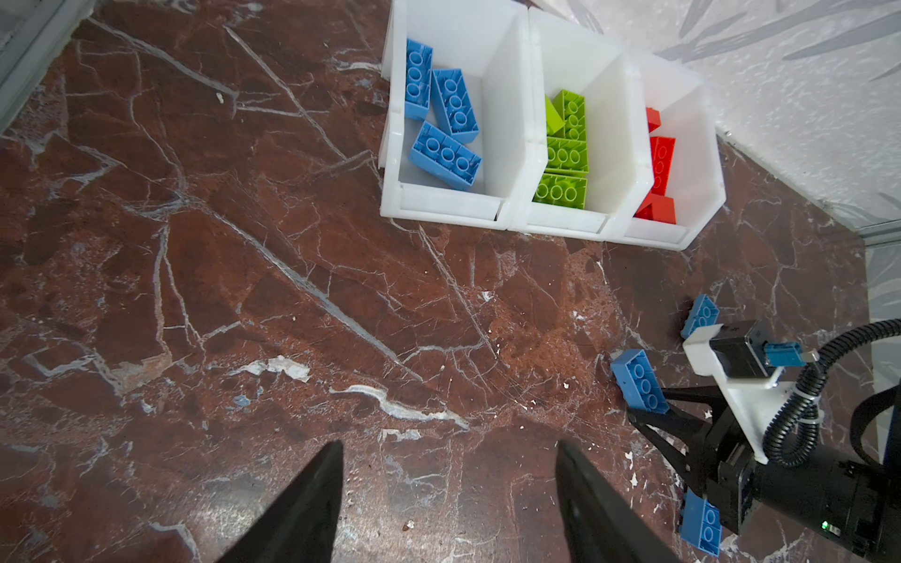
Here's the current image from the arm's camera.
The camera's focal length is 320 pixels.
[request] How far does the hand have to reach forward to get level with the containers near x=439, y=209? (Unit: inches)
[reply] 8.2
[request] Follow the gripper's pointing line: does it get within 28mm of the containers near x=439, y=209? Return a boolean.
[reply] true
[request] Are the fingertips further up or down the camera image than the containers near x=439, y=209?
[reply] down
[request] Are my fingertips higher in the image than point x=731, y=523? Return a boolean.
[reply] true
